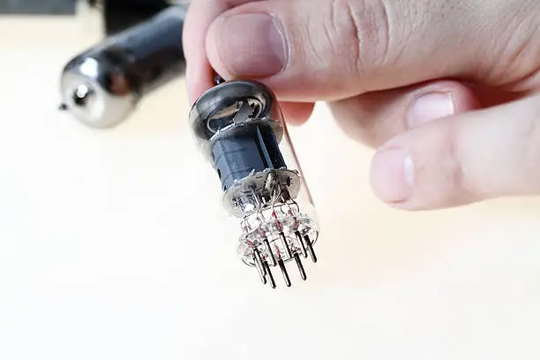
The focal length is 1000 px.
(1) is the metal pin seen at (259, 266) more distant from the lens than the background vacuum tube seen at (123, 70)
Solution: No.
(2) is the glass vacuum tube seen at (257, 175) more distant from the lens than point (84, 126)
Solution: No.
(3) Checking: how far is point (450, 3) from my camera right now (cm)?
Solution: Approximately 23.8 cm.
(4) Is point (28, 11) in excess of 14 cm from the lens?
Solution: Yes.
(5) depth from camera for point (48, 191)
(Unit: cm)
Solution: Approximately 29.1 cm.
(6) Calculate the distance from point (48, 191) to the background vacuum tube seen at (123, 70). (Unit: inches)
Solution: Approximately 1.7 in.
